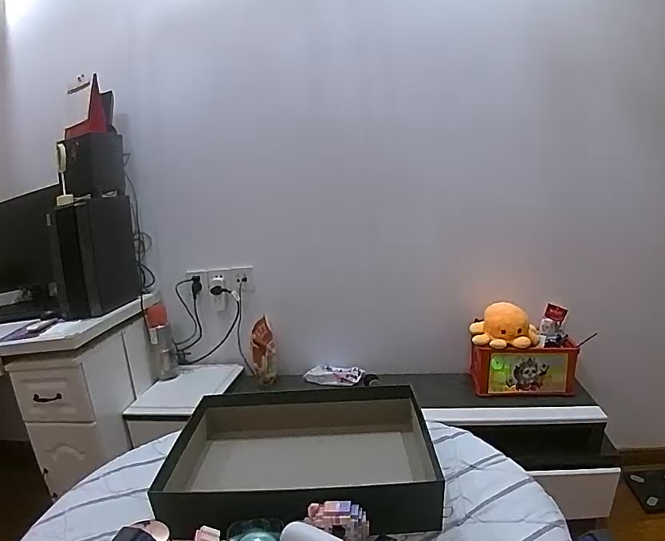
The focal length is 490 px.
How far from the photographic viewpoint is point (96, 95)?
4.592ft

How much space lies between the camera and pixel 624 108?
1428mm

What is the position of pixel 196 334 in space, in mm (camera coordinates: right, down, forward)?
(-486, 215, 1708)

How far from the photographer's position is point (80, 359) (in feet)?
3.976

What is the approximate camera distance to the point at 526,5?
1.425m

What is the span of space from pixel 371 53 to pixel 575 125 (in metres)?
0.700

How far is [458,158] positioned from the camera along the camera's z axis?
1.530m

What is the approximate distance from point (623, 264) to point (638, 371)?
0.411 metres

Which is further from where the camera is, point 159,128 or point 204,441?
point 159,128

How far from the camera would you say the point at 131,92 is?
63.58 inches

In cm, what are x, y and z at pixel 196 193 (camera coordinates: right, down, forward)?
(-46.1, -27.8, 164.0)

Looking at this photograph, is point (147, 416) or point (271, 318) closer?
point (147, 416)

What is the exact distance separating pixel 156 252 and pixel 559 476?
150.6 cm

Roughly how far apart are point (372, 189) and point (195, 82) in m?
0.720

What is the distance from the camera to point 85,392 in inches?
47.74

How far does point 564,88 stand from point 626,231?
1.729ft

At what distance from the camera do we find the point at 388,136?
154.6 cm

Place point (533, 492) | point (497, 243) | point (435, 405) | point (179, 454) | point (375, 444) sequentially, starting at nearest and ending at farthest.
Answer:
1. point (533, 492)
2. point (179, 454)
3. point (375, 444)
4. point (435, 405)
5. point (497, 243)

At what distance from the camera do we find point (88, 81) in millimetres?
1384

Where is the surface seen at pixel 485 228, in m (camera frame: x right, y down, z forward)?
(0.488, -0.150, 1.551)

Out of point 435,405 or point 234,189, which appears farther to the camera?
point 234,189

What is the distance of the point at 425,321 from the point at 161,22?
1442mm

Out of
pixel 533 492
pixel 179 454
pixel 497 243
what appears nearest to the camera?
pixel 533 492
